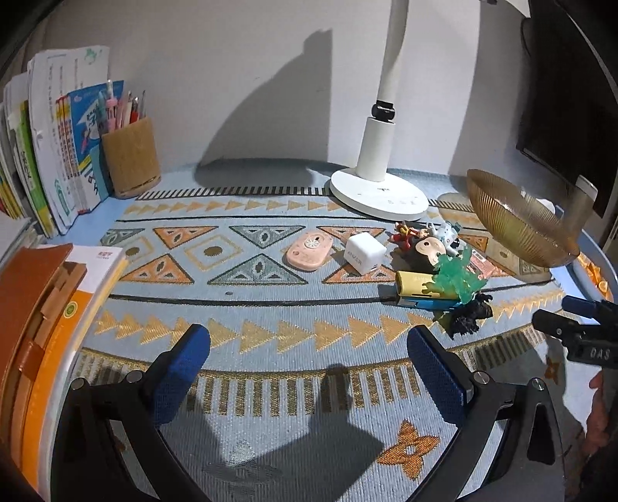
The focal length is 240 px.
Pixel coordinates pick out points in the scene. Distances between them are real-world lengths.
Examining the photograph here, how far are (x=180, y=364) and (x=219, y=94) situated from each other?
404 mm

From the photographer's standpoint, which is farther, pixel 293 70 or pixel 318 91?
pixel 318 91

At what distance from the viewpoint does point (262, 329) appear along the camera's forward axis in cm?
16.4

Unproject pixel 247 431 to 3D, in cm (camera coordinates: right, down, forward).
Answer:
(-3.4, 10.1, 10.8)

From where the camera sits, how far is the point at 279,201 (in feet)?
1.013

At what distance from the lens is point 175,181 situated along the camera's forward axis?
0.346 metres

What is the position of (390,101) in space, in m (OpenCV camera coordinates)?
(0.124, -0.231, 0.280)

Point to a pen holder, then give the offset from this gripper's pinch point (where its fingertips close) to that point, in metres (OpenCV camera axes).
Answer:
[131,158], offset (-0.275, -0.191, 0.144)

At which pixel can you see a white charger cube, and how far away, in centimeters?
[365, 253], 20.2 centimeters

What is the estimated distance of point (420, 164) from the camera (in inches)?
16.44

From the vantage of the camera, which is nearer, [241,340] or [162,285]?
[241,340]

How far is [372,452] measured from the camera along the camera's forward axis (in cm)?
10.1

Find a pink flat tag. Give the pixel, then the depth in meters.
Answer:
[309,253], 0.218 meters

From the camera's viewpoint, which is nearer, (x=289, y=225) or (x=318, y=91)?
(x=289, y=225)

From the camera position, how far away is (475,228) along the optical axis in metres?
0.319

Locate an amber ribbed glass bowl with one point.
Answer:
(517, 231)

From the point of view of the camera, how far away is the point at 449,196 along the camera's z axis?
402 mm

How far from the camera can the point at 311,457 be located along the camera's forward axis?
9.9cm

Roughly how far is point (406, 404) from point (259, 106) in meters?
0.433

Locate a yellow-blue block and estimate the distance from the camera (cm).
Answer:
[417, 295], 17.7 cm

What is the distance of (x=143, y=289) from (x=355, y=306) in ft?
0.617

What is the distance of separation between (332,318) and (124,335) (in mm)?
168
